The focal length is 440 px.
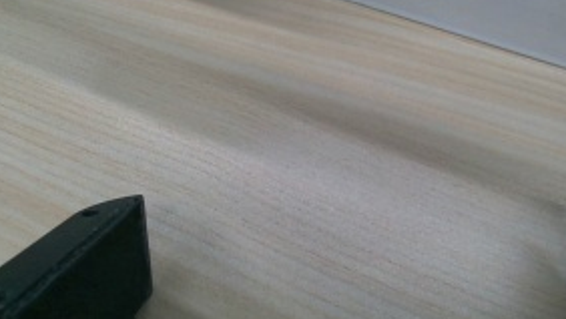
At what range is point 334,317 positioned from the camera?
9.6 centimetres

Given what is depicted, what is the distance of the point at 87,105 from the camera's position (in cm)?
12.8

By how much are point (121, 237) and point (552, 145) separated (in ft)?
0.354

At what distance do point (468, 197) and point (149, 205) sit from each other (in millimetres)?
80

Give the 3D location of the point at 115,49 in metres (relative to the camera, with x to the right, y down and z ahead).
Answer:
(-0.050, -0.033, 0.138)

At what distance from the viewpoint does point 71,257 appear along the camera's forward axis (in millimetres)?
64

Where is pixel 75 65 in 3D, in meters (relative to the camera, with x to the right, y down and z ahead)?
(-0.061, -0.028, 0.135)

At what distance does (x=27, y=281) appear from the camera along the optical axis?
5.8cm

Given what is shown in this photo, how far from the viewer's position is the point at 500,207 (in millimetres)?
105

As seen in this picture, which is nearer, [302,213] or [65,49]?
[302,213]

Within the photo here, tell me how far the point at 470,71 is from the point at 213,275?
0.092 m

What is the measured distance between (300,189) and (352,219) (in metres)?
0.015

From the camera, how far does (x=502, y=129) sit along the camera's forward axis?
11.6cm

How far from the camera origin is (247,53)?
0.134 metres

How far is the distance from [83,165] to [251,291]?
57 mm

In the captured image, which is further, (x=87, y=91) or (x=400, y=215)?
(x=87, y=91)

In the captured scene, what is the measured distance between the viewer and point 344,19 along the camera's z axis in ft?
0.454

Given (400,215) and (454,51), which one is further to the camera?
(454,51)

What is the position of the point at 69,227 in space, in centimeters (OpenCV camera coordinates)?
(-3.4, 1.1, 7.2)

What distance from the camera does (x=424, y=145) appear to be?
4.52 inches
